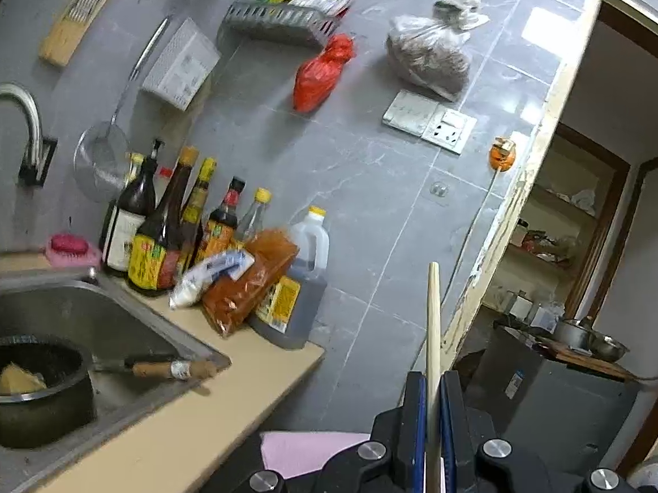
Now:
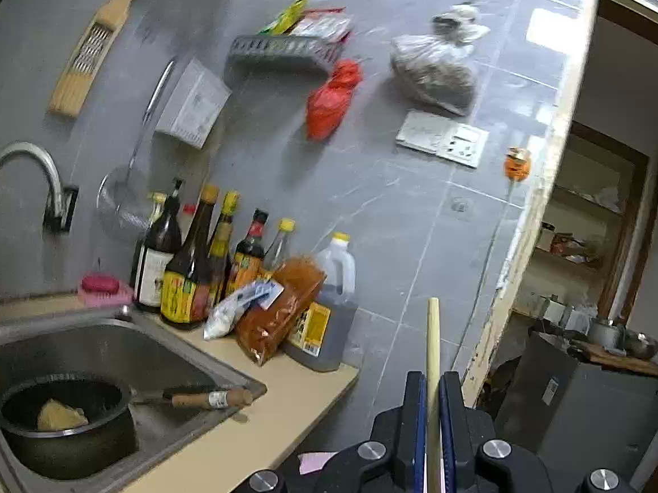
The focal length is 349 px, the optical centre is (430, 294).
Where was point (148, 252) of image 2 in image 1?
[120, 213]
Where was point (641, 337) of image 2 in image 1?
[607, 339]
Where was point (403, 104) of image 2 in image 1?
[393, 83]
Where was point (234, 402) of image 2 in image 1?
[197, 373]
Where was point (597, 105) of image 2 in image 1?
[585, 108]
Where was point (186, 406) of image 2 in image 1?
[147, 375]
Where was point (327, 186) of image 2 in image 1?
[307, 160]
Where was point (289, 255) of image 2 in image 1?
[262, 226]
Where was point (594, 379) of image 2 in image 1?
[558, 377]
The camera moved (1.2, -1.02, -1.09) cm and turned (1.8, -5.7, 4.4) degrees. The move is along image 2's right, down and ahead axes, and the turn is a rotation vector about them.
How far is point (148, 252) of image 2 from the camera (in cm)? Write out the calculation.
In image 1: (120, 213)
Lens distortion: too large to triangulate
Depth: about 48.2 cm
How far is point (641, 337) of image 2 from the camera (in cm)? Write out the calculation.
In image 1: (607, 339)
Lens distortion: too large to triangulate
Depth: about 121.2 cm
